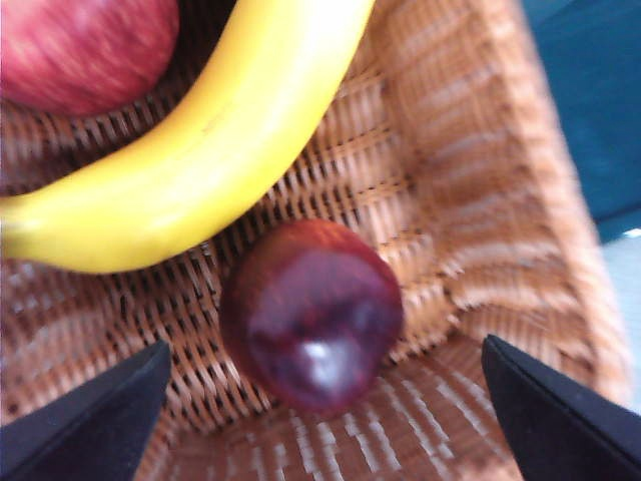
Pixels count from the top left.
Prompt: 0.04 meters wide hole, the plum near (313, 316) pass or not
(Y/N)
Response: N

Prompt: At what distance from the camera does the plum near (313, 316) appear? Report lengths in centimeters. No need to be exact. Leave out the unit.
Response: 13

